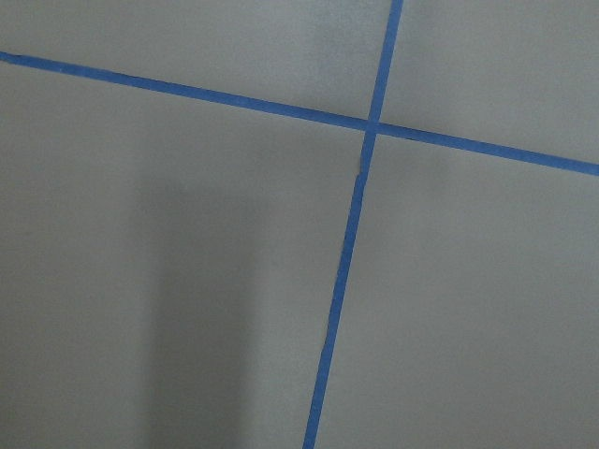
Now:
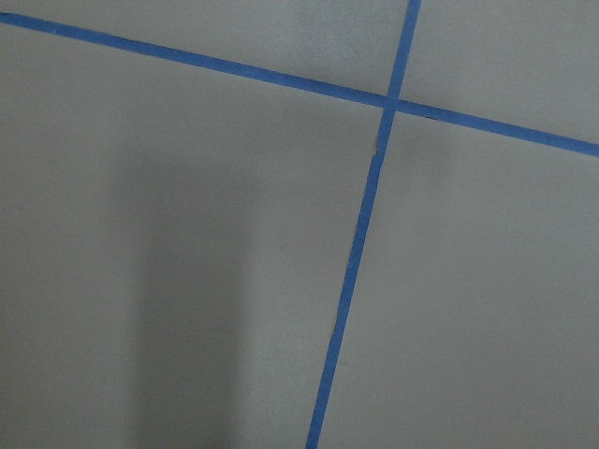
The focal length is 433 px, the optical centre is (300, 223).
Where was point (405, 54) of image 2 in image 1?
[384, 81]
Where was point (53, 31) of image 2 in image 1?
[60, 70]
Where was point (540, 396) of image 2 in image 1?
[527, 402]
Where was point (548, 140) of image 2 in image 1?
[522, 156]
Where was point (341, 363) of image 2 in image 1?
[333, 374]
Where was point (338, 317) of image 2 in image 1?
[329, 329]
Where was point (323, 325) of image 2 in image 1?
[315, 337]
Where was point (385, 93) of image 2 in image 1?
[366, 117]
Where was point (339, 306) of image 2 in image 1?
[329, 318]
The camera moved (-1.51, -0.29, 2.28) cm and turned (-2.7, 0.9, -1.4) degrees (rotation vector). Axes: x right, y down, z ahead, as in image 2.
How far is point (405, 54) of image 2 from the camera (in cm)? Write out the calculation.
Same point in image 1: (384, 81)
Lens distortion: small
With the camera's turn undone = (384, 81) rotated by (2.7, -0.9, 1.4) degrees = (382, 61)
Disparity in x = 382 - 405 = -23 px
Pixels from centre = 382 - 300 = 82 px
Depth = (focal length * move right - pixels from centre * move ahead) / disparity = (433 * (-1.51) - 82 * 2.28) / (-23) = (-653.83 - 186.96) / (-23) = -840.79 / (-23) = 36.6 cm
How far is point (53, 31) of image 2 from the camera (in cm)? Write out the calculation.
Same point in image 1: (60, 70)
Lens distortion: small
With the camera's turn undone = (60, 70) rotated by (2.7, -0.9, 1.4) degrees = (51, 39)
Disparity in y = 39 - 31 = 8 px, too small to triangulate
Depth: about 36.1 cm
